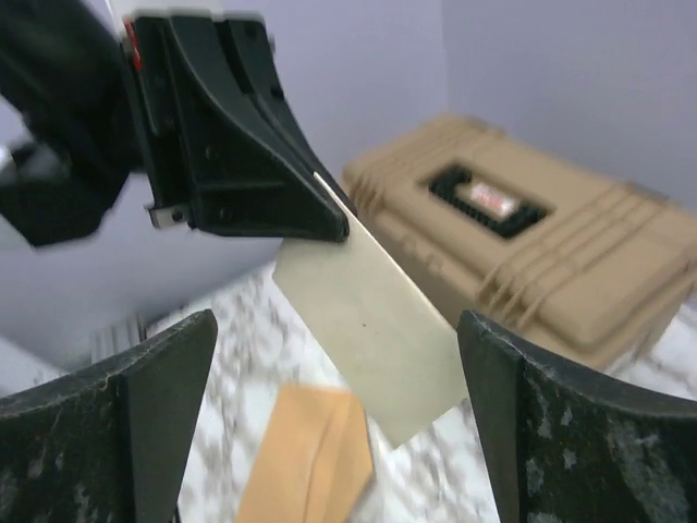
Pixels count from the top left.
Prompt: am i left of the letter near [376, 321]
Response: Yes.

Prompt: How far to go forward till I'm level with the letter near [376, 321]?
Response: Roughly 2.0 cm.

